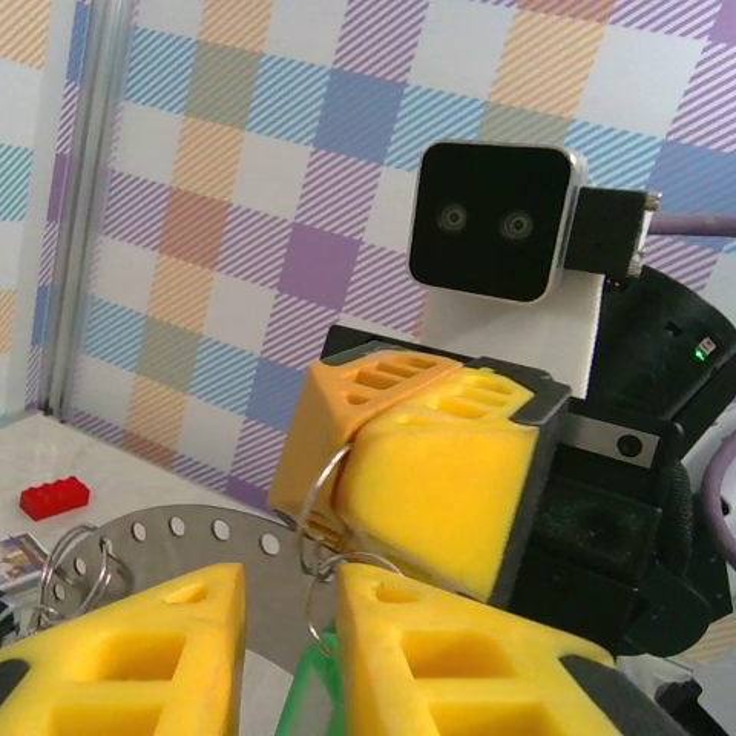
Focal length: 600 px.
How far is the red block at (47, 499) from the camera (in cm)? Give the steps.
Actual size ≈ 6.9 cm
Edge pixels: (20, 508), (87, 488)
Size in pixels = √((87 − 20)² + (508 − 488)²) = 70 px
Distance from the camera = focal length × actual size / size in pixels = 600 × 6.9 / 70 = 59.1 cm
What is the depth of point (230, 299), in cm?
78.6
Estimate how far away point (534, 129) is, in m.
0.621
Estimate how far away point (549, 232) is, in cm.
15.7
